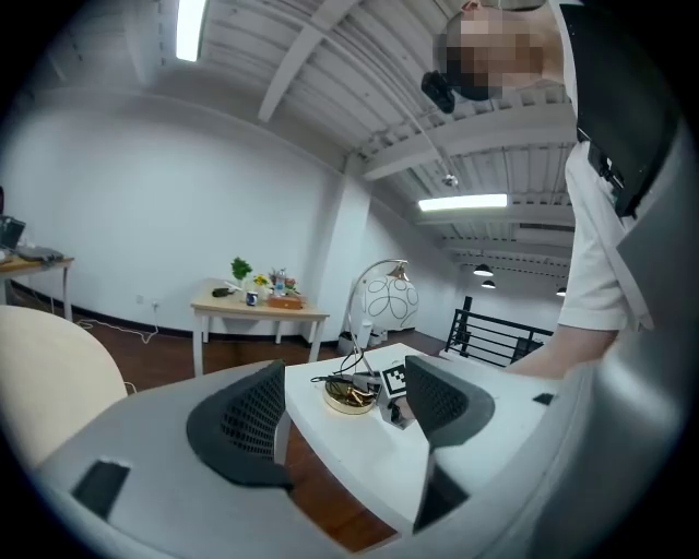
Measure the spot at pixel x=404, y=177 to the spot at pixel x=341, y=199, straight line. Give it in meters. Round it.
1.4
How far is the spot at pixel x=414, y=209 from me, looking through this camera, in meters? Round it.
3.8
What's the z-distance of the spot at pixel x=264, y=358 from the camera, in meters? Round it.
1.7
